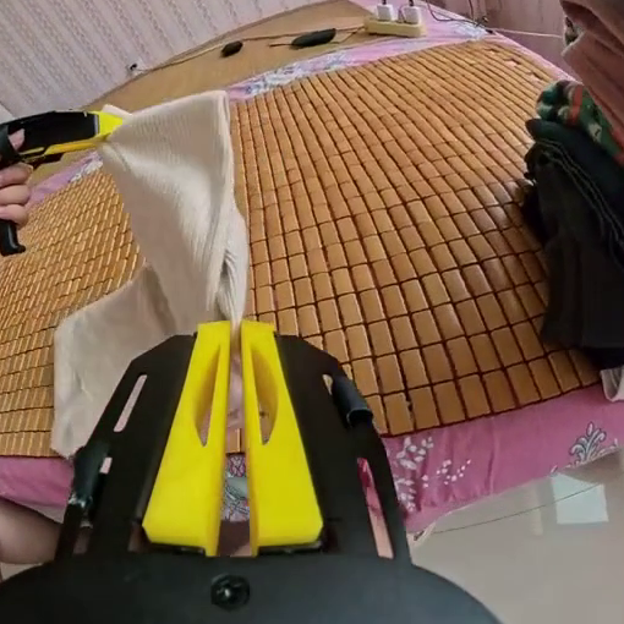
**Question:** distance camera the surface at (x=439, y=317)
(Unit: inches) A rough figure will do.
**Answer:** The surface at (x=439, y=317) sits 15 in from the camera.

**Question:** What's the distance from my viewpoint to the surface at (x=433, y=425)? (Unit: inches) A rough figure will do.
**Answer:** The camera sees the surface at (x=433, y=425) at a depth of 12 in.

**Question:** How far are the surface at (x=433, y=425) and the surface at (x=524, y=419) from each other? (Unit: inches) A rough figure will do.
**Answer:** The surface at (x=433, y=425) and the surface at (x=524, y=419) are 4 in apart.

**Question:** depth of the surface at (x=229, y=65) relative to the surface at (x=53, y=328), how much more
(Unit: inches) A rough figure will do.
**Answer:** Compared with the surface at (x=53, y=328), the surface at (x=229, y=65) is farther from the lens by 21 in.

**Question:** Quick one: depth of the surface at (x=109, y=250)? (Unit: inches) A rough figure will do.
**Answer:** The picture puts the surface at (x=109, y=250) at a depth of 23 in.

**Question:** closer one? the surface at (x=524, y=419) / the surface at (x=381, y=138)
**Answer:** Of the surface at (x=381, y=138) and the surface at (x=524, y=419), the one nearer the lens is the surface at (x=524, y=419).

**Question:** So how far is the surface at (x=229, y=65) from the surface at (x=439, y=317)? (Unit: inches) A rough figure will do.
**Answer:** The distance of the surface at (x=229, y=65) from the surface at (x=439, y=317) is about 47 in.

